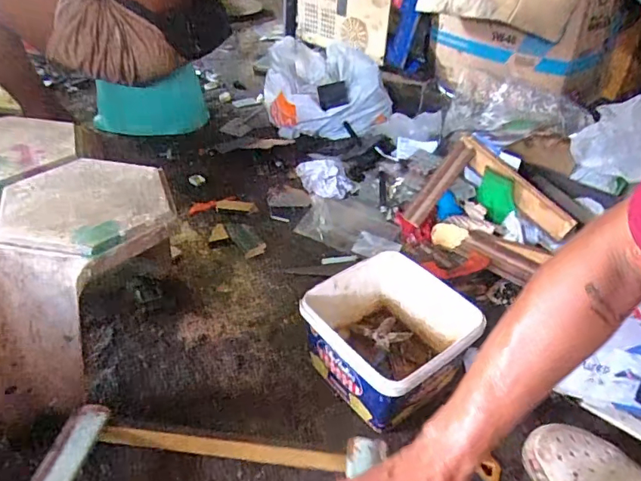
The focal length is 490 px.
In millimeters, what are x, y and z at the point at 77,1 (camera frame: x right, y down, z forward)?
(-451, -444, 902)

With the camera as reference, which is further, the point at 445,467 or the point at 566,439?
the point at 566,439

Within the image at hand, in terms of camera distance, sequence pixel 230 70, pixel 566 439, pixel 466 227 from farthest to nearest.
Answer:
pixel 230 70 → pixel 466 227 → pixel 566 439

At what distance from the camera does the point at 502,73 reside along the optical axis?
1.075 m

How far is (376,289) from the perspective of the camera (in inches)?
30.11

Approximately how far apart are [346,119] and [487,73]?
13.96 inches

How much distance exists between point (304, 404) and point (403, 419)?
0.444ft

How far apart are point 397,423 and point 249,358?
23.6 centimetres

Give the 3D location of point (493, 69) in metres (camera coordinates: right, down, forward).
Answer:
(0.385, -0.381, 1.083)

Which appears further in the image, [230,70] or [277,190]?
[230,70]

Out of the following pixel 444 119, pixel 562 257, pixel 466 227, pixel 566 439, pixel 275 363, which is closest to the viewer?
pixel 562 257

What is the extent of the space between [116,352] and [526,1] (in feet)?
3.156

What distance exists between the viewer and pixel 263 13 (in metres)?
2.317

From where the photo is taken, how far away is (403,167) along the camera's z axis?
3.513ft

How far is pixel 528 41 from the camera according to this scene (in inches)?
40.34

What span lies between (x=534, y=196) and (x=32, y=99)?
1.274 metres

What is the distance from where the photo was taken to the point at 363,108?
4.137ft

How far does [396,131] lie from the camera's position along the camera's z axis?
115.9 centimetres

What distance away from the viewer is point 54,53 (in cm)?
105.1

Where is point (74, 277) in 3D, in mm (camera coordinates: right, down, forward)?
(-266, 41, 526)

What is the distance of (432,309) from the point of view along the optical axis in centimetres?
72.3

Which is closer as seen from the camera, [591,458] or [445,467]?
[445,467]

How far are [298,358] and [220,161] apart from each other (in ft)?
2.117
